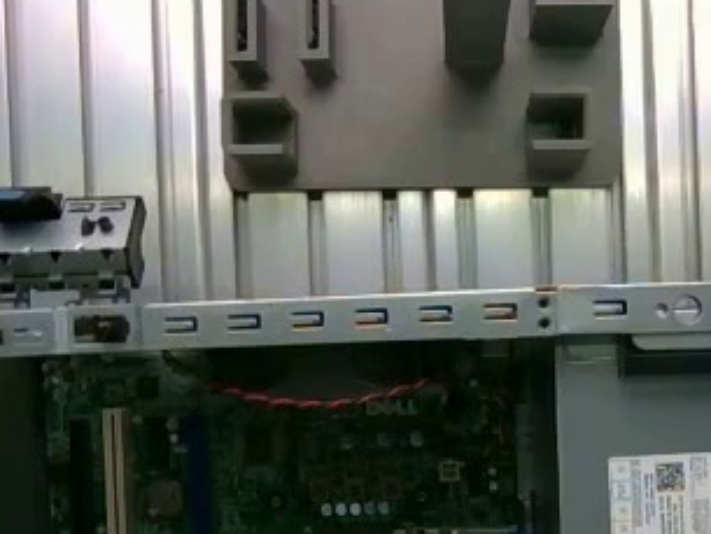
Q: How far does the spot at <101, 157> lie from the point of view of this shot?
A: 20.3 inches
Q: hey which is further back, the spot at <385, 320> or the spot at <448, 248>
A: the spot at <448, 248>
Q: How far does the camera sit from the spot at <73, 441>?
A: 18.8 inches
Q: Compare the depth of the spot at <621, 292> and the spot at <642, 36>; which is closer to the camera?
A: the spot at <621, 292>
Q: How far away from the viewer does the spot at <290, 211> sit?
A: 19.7 inches
Q: Based on this photo, what's the distance between the spot at <73, 441> and the spot at <290, 211>?
A: 6.4 inches
